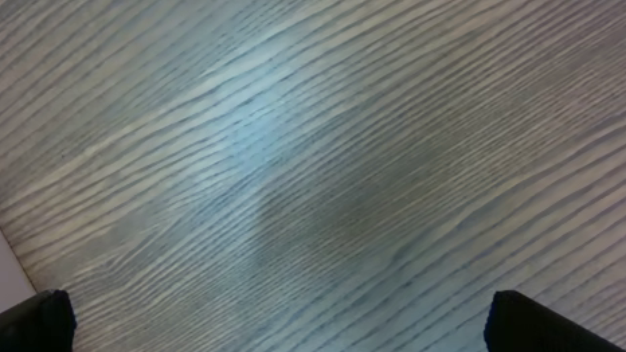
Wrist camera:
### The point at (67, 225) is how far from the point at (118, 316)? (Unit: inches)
2.9 in.

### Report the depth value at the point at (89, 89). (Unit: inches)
11.2 in.

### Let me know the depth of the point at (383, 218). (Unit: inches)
11.6 in.

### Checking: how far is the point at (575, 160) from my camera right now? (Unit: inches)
11.6 in.

